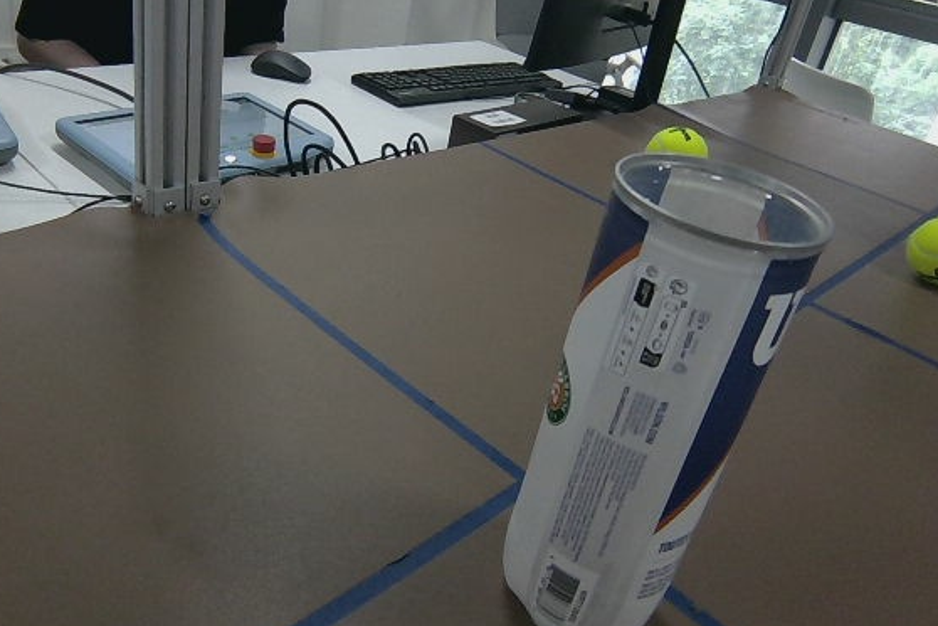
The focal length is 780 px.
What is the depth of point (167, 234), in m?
0.62
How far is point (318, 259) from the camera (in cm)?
62.2
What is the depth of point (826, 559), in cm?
42.1
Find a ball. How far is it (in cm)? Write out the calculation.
Location: (927, 241)
Opposite edges: (924, 224), (924, 280)
Size in pixels = 280 − 224 = 56 px
Real size ≈ 5.4 cm
Depth = focal length × real size ÷ size in pixels = 780 × 5.4 ÷ 56 = 75.2 cm
